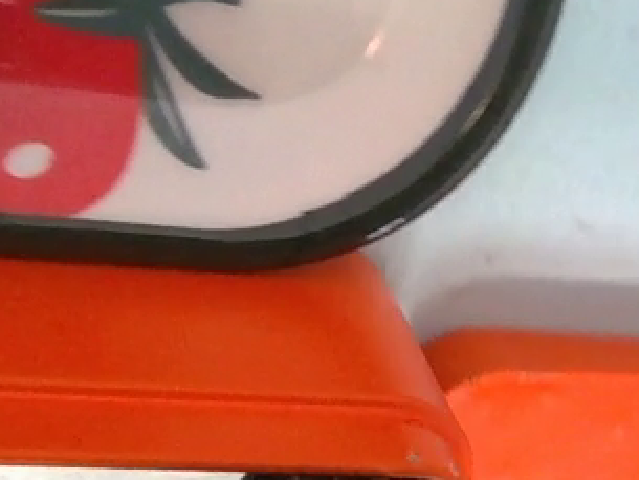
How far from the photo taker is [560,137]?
0.525 feet

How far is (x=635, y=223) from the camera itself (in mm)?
170

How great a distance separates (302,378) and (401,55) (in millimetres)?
56

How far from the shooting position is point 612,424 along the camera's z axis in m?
0.188

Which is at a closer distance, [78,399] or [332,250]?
[78,399]

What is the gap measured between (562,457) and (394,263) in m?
0.062

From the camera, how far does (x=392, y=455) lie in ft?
0.350

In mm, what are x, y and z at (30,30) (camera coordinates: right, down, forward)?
(-41, -29, 130)

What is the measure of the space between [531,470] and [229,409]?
10.3cm

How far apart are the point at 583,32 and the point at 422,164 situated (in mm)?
36

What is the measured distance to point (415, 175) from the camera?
0.480 feet

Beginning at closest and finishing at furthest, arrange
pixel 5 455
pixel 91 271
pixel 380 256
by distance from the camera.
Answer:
pixel 5 455 < pixel 91 271 < pixel 380 256

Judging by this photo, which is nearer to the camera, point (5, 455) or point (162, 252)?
point (5, 455)

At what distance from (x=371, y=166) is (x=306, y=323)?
1.20 inches

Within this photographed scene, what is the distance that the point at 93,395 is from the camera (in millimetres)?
105

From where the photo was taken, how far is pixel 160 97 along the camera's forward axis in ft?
0.452

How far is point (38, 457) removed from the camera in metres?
0.099

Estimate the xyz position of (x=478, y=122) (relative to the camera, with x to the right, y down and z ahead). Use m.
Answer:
(0.026, -0.019, 0.147)

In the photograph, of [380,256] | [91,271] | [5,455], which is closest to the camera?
[5,455]

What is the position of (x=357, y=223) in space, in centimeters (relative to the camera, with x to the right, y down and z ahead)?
(0.6, -0.2, 14.4)

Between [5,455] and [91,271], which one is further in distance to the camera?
[91,271]

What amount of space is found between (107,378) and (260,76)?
0.055 metres

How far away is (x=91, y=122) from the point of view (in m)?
0.136
